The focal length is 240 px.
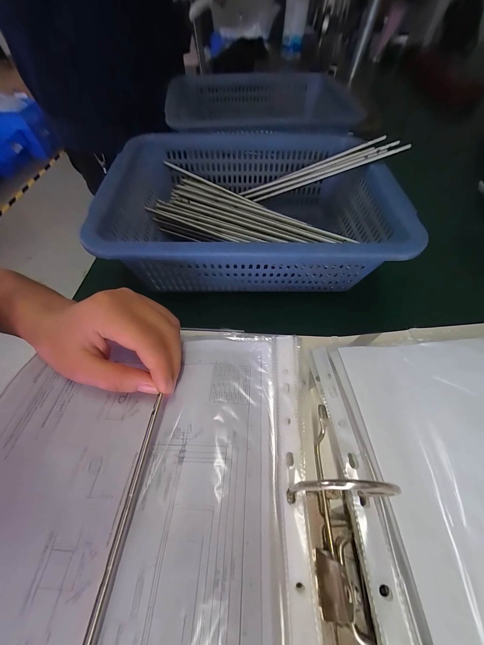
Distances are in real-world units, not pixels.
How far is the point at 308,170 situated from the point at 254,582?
38.0cm

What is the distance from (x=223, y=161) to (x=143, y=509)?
0.379 m

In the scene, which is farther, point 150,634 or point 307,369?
point 307,369

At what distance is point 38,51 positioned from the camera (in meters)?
0.458

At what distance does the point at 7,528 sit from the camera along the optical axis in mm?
135

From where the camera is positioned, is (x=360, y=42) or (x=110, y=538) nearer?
(x=110, y=538)

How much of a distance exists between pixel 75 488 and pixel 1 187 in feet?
6.945

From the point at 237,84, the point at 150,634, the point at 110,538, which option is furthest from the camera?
the point at 237,84

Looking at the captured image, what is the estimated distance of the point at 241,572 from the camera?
0.411 ft

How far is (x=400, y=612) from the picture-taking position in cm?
11.3

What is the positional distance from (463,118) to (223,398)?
31.50 inches

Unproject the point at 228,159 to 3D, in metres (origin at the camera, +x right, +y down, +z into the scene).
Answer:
(-0.018, -0.220, 0.320)

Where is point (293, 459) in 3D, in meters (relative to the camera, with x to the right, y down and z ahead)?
(0.035, 0.092, 0.159)

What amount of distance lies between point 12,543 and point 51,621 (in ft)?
0.148

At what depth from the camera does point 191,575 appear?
123 millimetres

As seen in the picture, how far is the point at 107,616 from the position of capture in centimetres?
11.6

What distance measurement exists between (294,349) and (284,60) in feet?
2.758

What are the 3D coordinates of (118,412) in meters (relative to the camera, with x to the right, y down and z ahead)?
(-0.094, 0.068, 0.179)

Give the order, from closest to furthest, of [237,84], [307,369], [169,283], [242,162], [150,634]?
[150,634], [307,369], [169,283], [242,162], [237,84]

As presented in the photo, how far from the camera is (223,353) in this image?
20.9 cm

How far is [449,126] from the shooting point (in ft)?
1.775

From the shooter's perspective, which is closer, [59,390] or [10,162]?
[59,390]

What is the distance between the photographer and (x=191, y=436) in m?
0.167
